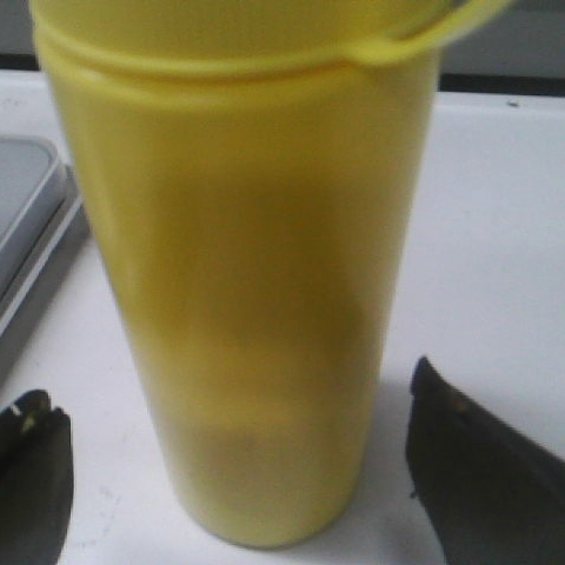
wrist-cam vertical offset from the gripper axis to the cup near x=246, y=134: Up 2.4 inches.
